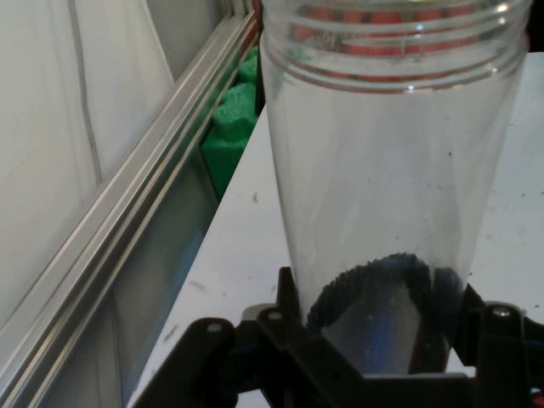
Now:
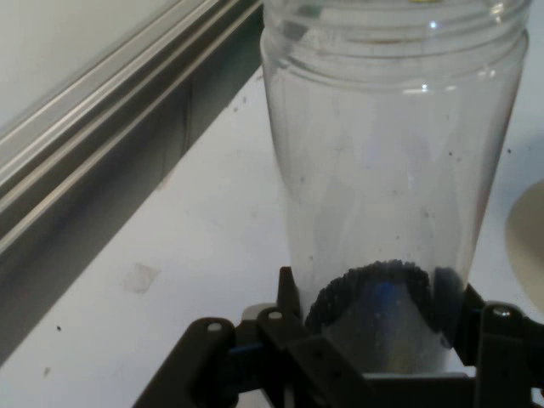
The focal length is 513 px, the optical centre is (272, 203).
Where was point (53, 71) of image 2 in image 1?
out of view
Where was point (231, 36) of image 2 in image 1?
[144, 233]
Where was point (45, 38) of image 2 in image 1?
out of view
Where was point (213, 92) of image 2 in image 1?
[138, 272]
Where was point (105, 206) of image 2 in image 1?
out of view
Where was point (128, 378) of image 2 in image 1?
out of view
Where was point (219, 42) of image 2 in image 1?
[132, 248]
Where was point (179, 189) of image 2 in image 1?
out of view
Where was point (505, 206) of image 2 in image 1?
out of view
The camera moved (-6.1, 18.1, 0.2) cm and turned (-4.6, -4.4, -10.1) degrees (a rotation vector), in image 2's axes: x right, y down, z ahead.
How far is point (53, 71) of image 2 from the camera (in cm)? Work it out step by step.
Match in image 1: out of view, so can't triangulate
Estimated depth ≈ 51.6 cm
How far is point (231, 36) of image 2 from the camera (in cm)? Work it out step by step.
Match in image 1: (144, 233)
Lens distortion: small
Without the rotation = (144, 233) rotated by (4.6, 4.4, 10.1) degrees = (185, 173)
Shift in y = 173 − 36 = 137 px
Pixels from centre = 173 − 203 = -30 px
Depth = (focal length × move down − pixels from centre × move ahead) / shift = (513 × 18.1 − (-30) × 0.2) / 137 = (9285.3 − (-6)) / 137 = 9291.3 / 137 = 67.8 cm
